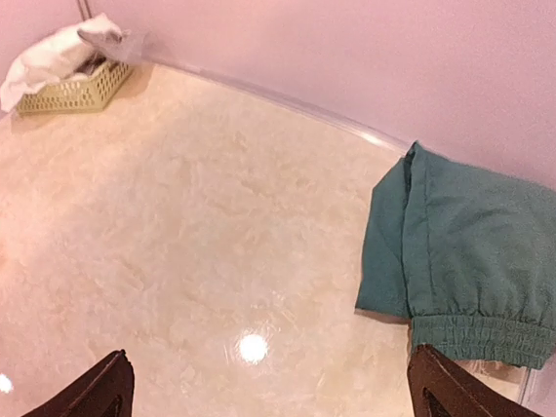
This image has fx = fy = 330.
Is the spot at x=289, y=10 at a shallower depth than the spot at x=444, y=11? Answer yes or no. No.
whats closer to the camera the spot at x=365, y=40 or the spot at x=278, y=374 spot at x=278, y=374
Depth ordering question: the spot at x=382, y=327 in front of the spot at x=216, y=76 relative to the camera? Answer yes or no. Yes.
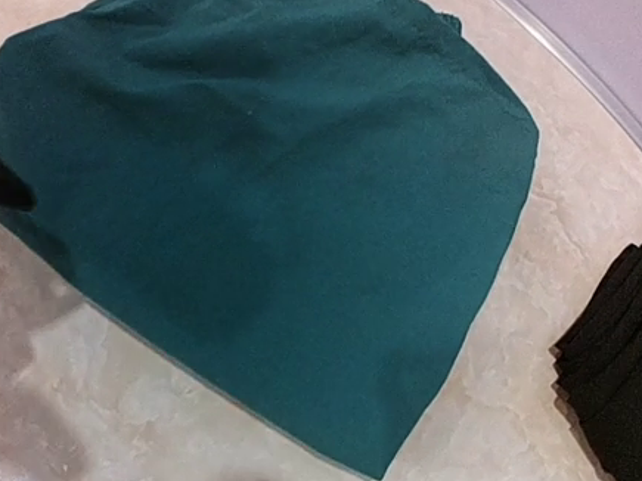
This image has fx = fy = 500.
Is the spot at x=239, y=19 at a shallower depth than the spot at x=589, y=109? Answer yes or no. Yes.
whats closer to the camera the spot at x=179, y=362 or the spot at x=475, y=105 spot at x=179, y=362
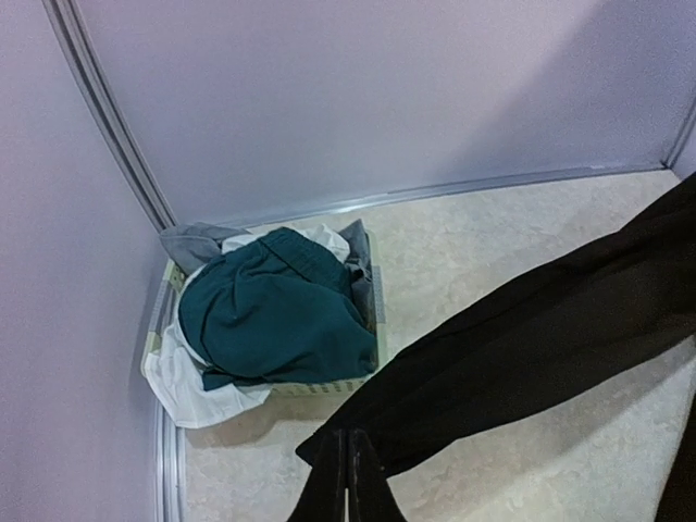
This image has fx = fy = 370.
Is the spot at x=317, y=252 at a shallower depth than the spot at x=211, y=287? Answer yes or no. No.
